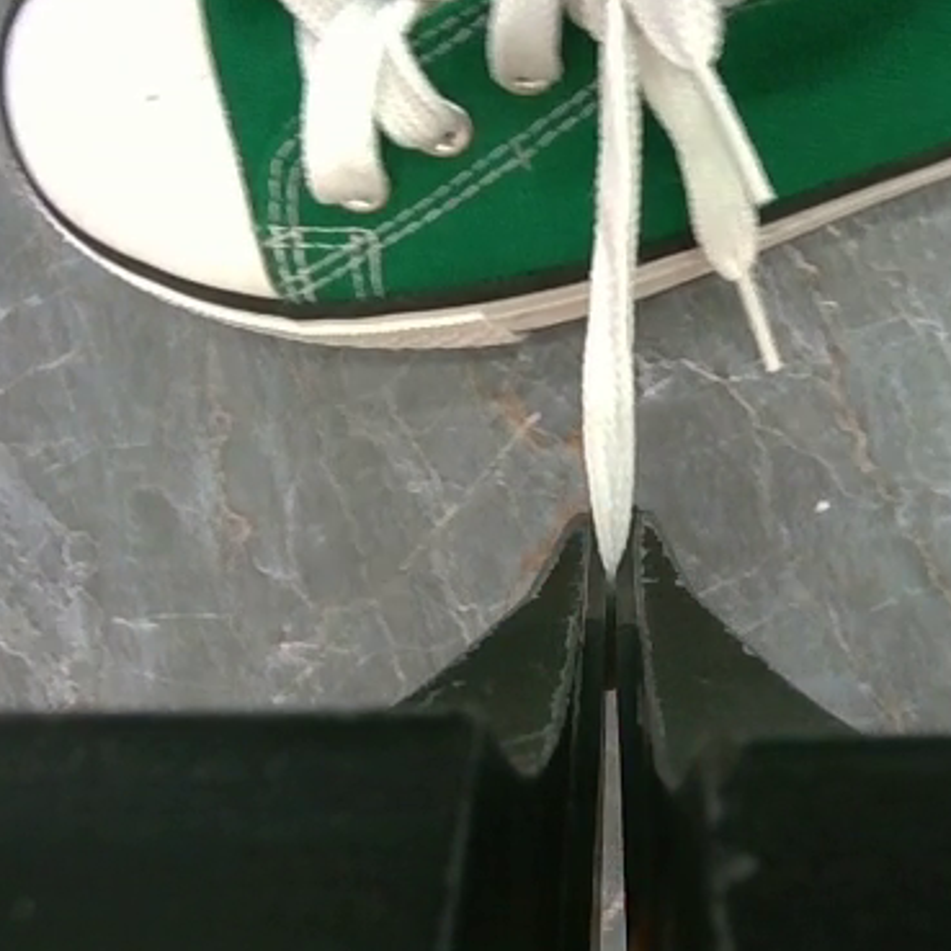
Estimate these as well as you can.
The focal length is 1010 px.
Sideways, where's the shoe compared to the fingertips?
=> left by 0.04 m
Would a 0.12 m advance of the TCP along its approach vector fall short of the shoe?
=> no
